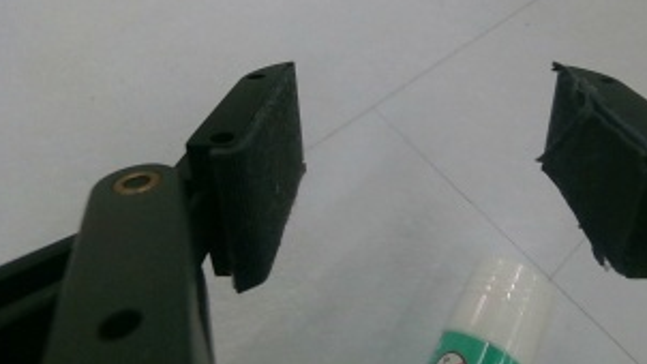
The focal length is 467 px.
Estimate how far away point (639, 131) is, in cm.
8.1
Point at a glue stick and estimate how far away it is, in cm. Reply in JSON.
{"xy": [491, 330], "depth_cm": 12.4}
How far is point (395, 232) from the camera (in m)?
0.162
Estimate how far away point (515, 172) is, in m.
0.181
